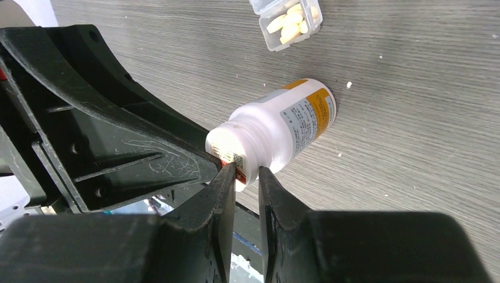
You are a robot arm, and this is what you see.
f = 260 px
the container seen at <276, 40> L/R of the jaws: right
forward fingertip travel left to the container seen at <276, 40>: 11 centimetres
